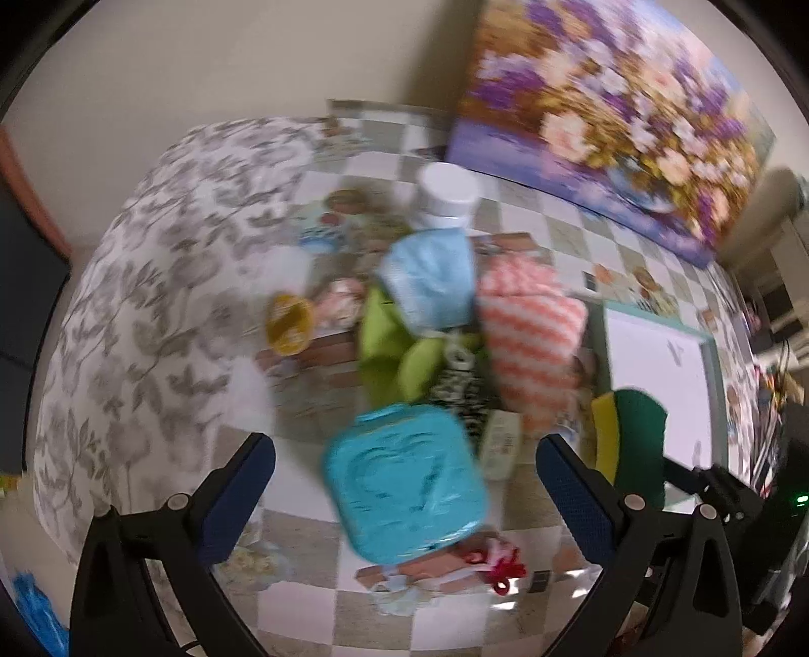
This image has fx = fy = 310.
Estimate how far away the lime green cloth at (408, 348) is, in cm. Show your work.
Physical size ≈ 6.7 cm
Endpoints: (359, 347), (443, 350)
Size in the image = √((443 − 359)² + (350 − 347)²) = 84 px
Distance = focal length × physical size / size in the image = 310 × 6.7 / 84 = 24.7 cm
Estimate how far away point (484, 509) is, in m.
0.154
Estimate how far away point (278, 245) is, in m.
0.290
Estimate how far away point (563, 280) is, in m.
0.321
